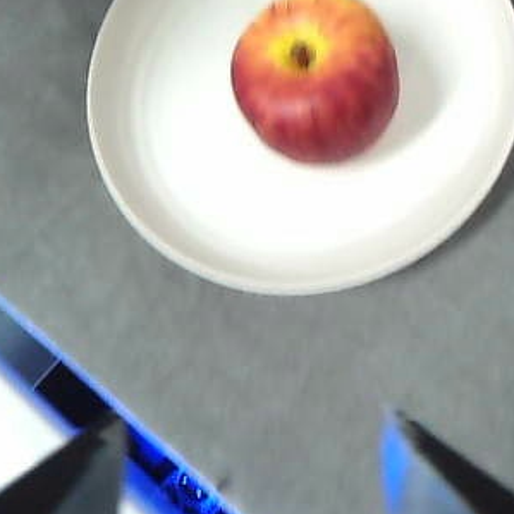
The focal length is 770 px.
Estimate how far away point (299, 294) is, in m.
0.363
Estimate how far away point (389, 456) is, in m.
0.129
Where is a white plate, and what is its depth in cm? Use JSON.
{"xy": [260, 222], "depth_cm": 36.4}
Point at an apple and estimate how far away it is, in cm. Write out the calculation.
Pixel: (313, 61)
Endpoints: (242, 113), (388, 40)
Size in the image = sqrt((388 - 242)^2 + (113 - 40)^2) = 163 px
True size ≈ 6.6 cm
Distance from the camera = focal length * true size / size in the image = 770 * 6.6 / 163 = 31.2 cm
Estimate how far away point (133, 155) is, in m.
0.374
